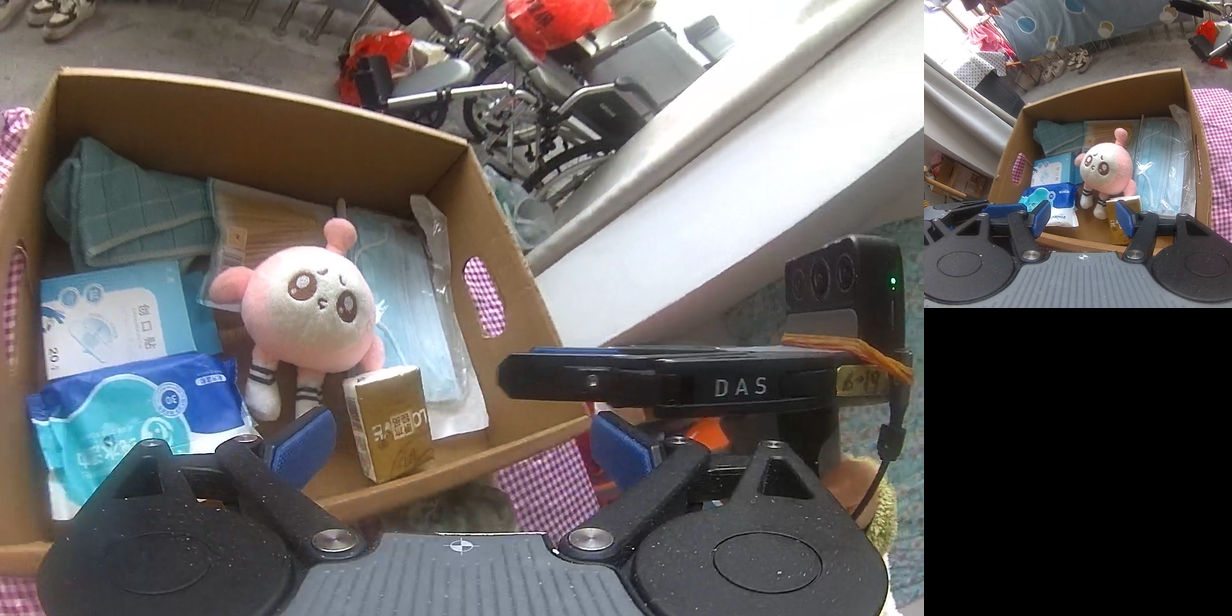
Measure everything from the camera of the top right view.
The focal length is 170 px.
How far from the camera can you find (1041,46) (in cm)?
159.4

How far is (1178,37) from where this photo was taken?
1.13 m

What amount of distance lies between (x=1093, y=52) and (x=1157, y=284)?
1852mm

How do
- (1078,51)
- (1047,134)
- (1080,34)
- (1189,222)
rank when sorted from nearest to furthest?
(1189,222), (1047,134), (1080,34), (1078,51)

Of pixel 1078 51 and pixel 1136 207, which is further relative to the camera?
pixel 1078 51

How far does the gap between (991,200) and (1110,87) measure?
12.75 inches

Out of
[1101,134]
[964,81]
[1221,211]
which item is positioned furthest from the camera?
[964,81]

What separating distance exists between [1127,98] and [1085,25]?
4.677 feet

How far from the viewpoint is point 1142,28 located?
116.1 centimetres

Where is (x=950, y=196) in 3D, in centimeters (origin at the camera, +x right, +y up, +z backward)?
(-109.5, -34.2, -119.2)

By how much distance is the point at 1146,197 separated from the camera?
10.50 inches

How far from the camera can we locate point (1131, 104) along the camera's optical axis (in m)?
0.33

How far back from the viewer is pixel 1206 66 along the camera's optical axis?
87.2 cm

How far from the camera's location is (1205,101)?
309 mm

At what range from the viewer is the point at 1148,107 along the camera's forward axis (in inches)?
12.75

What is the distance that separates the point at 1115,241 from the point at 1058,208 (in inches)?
4.79

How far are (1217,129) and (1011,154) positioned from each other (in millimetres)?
446

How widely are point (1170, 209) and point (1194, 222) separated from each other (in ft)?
0.64

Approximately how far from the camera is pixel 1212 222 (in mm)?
205

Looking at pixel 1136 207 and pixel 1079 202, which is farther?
pixel 1079 202

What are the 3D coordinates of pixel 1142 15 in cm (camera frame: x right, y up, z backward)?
(51.3, 114.6, -104.4)

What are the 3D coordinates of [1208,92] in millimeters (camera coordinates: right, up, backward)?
(304, 149, -314)
